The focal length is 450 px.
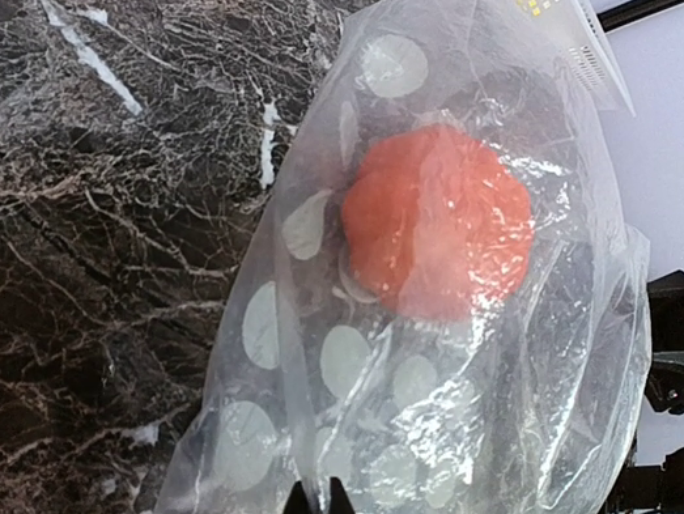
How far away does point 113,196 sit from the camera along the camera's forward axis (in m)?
0.121

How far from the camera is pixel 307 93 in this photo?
7.57 inches

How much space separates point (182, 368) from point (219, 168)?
0.228 ft

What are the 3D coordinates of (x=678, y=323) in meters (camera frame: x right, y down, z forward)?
(0.276, 0.053, 0.294)

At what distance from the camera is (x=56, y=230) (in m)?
0.106

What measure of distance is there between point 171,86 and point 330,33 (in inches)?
4.20

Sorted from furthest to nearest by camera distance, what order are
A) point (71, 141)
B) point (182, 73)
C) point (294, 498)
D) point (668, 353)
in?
point (668, 353) > point (182, 73) > point (71, 141) > point (294, 498)

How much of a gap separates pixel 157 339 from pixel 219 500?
5.1 cm

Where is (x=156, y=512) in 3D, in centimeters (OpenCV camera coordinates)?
(-5.3, 7.5, 10.9)

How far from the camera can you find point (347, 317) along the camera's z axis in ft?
0.495

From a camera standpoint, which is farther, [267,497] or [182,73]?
[182,73]

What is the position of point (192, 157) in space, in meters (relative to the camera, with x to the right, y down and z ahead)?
(-0.050, -0.034, 0.144)

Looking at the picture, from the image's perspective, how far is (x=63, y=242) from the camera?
107 millimetres

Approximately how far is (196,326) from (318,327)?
0.128 feet

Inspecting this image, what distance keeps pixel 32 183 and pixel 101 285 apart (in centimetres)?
3.6

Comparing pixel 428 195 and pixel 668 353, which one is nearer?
pixel 428 195

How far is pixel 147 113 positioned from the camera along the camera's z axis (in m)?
0.133

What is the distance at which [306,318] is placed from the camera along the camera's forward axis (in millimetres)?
143

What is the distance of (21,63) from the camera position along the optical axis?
10.3 cm

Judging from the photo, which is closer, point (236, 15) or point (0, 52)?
point (0, 52)

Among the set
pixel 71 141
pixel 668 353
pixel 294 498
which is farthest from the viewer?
pixel 668 353

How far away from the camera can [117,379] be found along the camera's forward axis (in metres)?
0.111
